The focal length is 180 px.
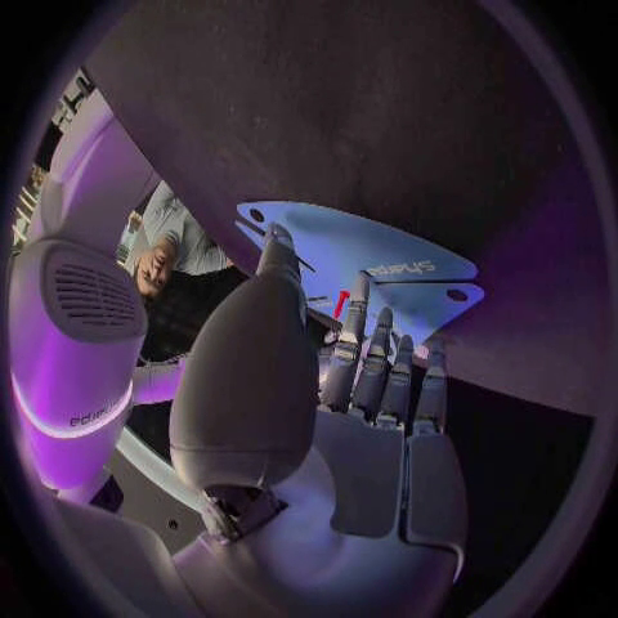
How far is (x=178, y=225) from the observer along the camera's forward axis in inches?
27.63

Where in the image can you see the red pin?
(340, 305)

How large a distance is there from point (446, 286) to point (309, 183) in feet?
0.335

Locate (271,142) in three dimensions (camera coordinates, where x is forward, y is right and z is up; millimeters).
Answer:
(75, -21, 70)

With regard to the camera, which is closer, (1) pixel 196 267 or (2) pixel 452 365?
(2) pixel 452 365

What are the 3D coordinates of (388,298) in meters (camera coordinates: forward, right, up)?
(0.162, 0.076, 0.009)

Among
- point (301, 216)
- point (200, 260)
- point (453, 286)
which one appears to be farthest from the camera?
point (200, 260)

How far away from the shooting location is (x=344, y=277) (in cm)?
17.2

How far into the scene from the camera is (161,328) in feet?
3.929

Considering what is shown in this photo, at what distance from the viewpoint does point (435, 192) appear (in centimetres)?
5.4

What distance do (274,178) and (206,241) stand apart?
950 millimetres

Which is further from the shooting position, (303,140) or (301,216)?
(301,216)

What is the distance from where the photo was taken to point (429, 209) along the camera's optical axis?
0.205 feet

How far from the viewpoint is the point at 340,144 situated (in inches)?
2.41

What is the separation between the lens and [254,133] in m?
0.073

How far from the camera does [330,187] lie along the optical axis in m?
0.085

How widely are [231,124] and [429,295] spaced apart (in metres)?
0.163

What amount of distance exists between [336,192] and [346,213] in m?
0.013
